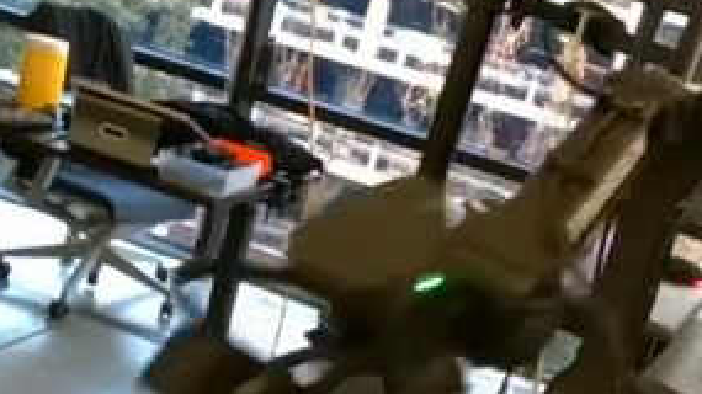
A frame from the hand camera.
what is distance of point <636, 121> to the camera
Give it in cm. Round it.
About 49 cm
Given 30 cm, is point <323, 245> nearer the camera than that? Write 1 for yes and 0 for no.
0
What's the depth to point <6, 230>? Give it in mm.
About 3709 mm
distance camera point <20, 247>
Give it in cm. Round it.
About 340 cm
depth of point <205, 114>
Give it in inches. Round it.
About 94 in
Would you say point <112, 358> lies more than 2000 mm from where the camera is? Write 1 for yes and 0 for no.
1
